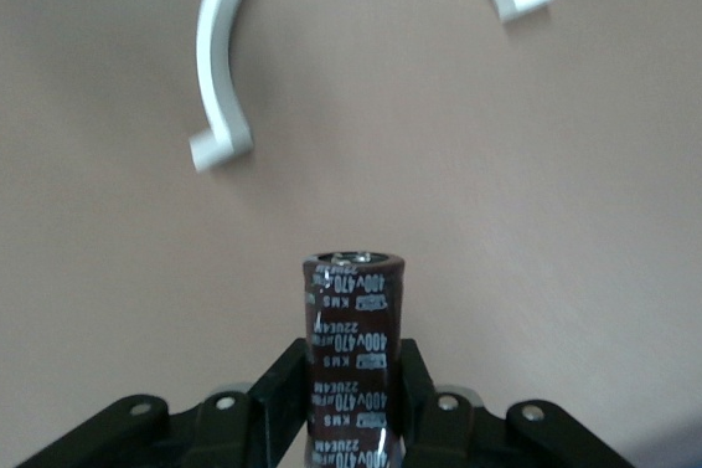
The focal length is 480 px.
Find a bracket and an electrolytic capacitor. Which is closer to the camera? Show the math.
Bracket: at (231, 9), depth ≈ 24.2 cm
Electrolytic capacitor: at (354, 373), depth ≈ 12.7 cm
Compare the depths: 12.7 < 24.2
Answer: electrolytic capacitor
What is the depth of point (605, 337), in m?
0.29
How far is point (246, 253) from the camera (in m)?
0.28
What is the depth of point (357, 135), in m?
0.26
